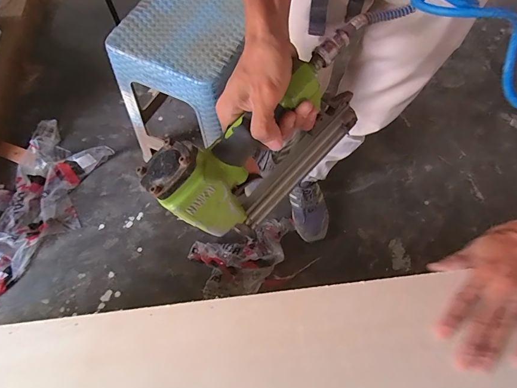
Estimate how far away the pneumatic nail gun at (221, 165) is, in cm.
38.0
